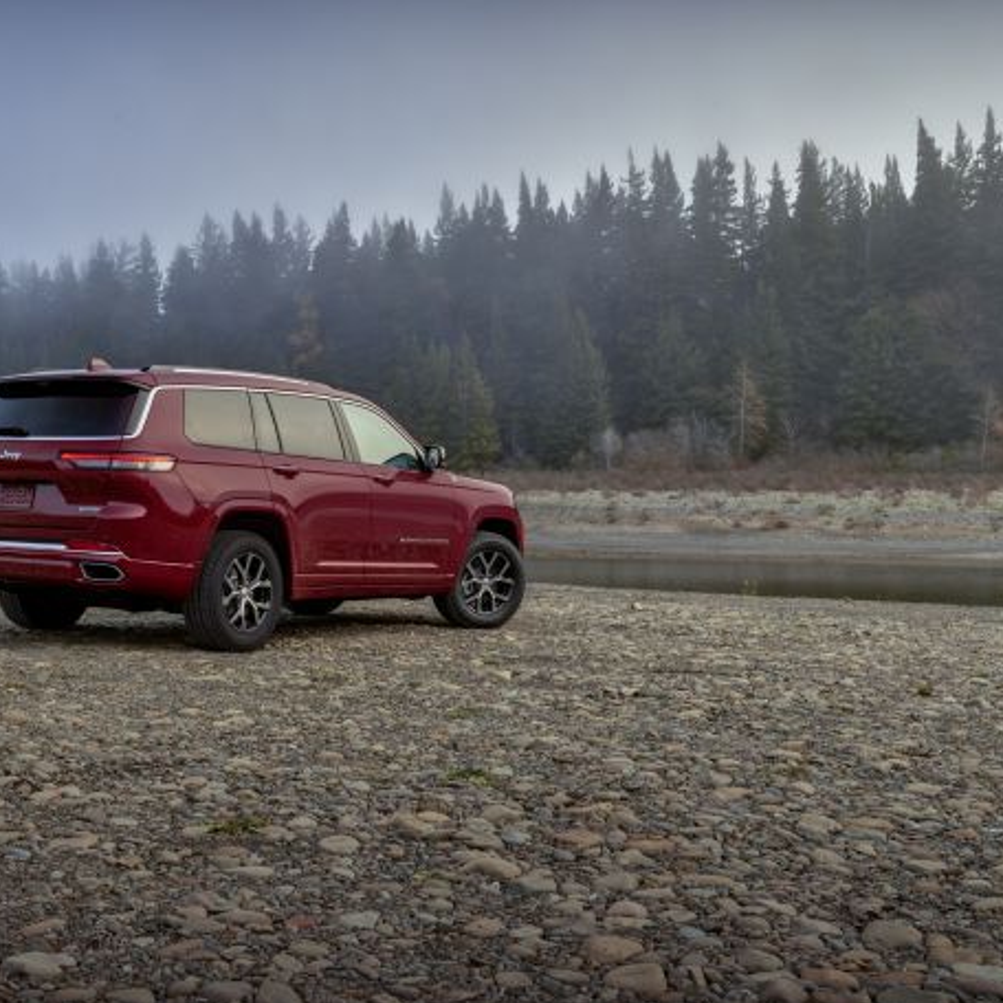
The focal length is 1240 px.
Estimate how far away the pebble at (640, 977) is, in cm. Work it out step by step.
Endpoints: (605, 977), (667, 980)
Real size: about 15.1 cm
Size in pixels = sqrt((667 - 605)^2 + (980 - 977)^2) = 62 px
Distance from the camera = focal length * real size / size in pixels = 1240 * 15.1 / 62 = 302.0 cm
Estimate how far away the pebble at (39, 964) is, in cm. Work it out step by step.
Endpoints: (4, 960), (74, 967)
Real size: about 17.4 cm
Size in pixels = sqrt((74 - 4)^2 + (967 - 960)^2) = 70 px
Distance from the camera = focal length * real size / size in pixels = 1240 * 17.4 / 70 = 308.2 cm
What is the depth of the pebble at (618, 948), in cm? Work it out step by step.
Endpoints: (585, 950), (644, 950)
Real size: about 15.3 cm
Size in pixels = 644 - 585 = 59 px
Distance from the camera = focal length * real size / size in pixels = 1240 * 15.3 / 59 = 321.6 cm
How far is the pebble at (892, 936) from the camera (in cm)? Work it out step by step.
Endpoints: (862, 934), (922, 934)
Real size: about 16.1 cm
Size in pixels = 922 - 862 = 60 px
Distance from the camera = focal length * real size / size in pixels = 1240 * 16.1 / 60 = 332.7 cm
